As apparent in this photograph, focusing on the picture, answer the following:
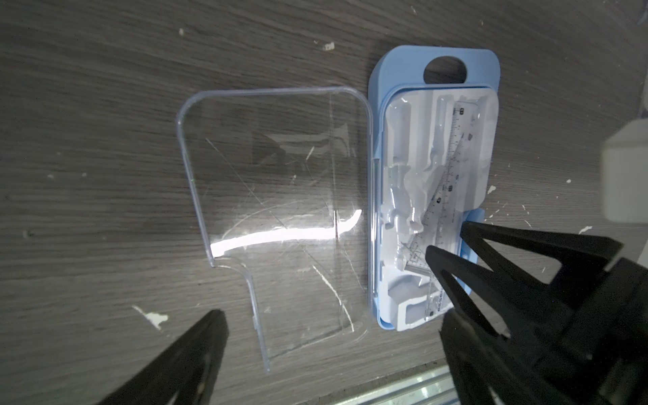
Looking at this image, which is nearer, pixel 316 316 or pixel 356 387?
pixel 316 316

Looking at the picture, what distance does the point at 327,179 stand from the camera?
15.0cm

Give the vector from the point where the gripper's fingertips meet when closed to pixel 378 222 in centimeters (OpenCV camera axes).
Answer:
(3.5, -3.4, 5.9)

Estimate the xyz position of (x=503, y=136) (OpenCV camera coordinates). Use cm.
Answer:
(15.8, -5.1, 20.3)

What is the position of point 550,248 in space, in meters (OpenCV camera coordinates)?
(0.127, 0.028, 0.129)

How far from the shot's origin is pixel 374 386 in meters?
0.226

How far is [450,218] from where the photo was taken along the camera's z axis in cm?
17.4

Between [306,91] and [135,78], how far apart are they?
80mm

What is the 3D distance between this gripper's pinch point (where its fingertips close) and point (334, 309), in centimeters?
9.3

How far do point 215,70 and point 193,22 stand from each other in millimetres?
19

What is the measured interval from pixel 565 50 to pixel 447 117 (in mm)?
170

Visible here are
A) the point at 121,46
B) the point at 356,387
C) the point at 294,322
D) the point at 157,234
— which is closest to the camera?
the point at 121,46

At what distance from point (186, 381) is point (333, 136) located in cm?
12.6

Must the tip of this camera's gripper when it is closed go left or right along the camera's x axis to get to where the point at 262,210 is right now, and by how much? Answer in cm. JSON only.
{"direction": "left", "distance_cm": 4.0}

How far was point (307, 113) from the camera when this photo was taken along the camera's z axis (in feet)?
0.440

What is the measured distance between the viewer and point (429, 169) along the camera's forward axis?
15.3 cm

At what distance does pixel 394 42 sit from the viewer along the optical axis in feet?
0.468

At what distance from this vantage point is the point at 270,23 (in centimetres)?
11.6

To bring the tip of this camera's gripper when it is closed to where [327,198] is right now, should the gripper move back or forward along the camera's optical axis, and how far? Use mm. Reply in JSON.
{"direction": "forward", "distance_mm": 58}

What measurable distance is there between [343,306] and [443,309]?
9.1 centimetres

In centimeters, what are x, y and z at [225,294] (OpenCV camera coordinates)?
(-6.5, 5.8, 14.4)

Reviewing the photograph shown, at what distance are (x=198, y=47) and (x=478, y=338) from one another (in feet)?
0.533

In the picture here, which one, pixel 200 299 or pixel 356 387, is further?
pixel 356 387

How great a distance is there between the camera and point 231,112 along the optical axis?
11.9 centimetres

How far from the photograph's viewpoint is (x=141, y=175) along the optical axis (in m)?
0.112

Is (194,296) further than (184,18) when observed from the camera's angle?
Yes

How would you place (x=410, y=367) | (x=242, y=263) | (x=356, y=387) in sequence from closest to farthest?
(x=242, y=263)
(x=356, y=387)
(x=410, y=367)
